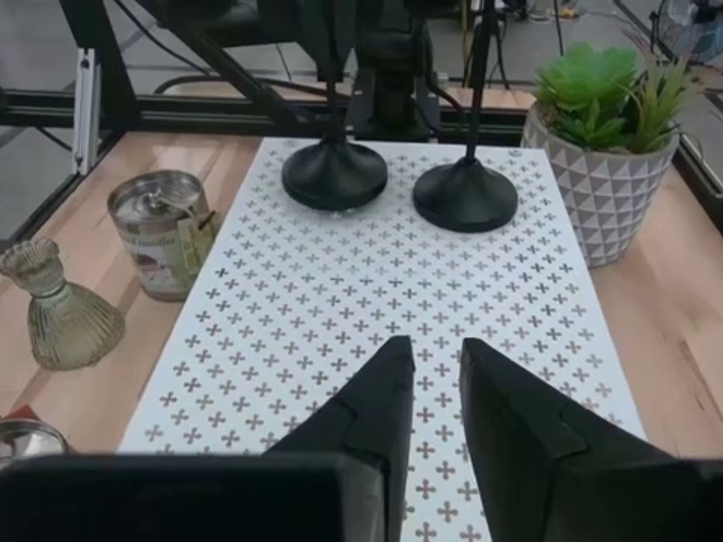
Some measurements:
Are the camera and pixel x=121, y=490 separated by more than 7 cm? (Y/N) N
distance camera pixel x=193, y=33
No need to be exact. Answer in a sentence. Pixel x=193, y=33 lies at roughly 59 cm from the camera.
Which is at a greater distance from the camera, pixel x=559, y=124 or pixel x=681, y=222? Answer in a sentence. Out of pixel x=559, y=124 and pixel x=681, y=222, the one further from the camera is pixel x=681, y=222.
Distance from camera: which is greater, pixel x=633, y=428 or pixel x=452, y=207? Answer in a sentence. Between pixel x=633, y=428 and pixel x=452, y=207, the greater distance from the camera belongs to pixel x=452, y=207.
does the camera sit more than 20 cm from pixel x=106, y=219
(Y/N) Y
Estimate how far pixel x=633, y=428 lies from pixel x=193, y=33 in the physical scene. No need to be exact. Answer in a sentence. The straight-line distance between pixel x=193, y=33 and pixel x=633, y=428 is 61 cm.
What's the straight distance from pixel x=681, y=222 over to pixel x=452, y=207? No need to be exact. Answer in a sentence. The vector from pixel x=681, y=222 to pixel x=452, y=207 has a length of 38 cm.
